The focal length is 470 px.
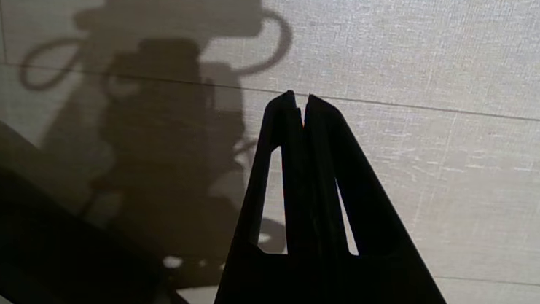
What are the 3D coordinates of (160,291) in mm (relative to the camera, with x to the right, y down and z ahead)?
(-121, 154, 530)

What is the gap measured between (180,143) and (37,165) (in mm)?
151

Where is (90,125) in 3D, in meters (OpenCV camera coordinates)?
(-0.176, -0.027, 0.460)

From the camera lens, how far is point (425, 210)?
20.02 inches

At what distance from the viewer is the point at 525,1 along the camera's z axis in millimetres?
411

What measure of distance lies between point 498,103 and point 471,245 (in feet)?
0.555

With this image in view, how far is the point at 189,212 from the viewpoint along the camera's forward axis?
1.663ft

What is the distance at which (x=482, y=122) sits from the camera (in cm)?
46.3

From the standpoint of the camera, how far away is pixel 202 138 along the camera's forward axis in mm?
468

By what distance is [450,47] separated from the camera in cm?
42.8

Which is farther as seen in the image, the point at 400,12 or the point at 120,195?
the point at 120,195

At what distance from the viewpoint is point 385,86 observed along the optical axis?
1.459ft

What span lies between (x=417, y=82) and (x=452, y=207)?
151 millimetres

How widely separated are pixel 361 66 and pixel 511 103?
0.154 meters

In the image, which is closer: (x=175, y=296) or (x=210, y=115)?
(x=210, y=115)

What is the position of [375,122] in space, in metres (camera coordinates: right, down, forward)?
(0.104, -0.030, 0.461)

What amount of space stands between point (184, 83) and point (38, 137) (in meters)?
0.161

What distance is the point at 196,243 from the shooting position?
525 millimetres

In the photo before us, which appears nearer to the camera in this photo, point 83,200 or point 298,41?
point 298,41

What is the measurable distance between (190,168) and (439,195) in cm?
26.3

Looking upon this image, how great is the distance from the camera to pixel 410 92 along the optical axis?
1.470ft
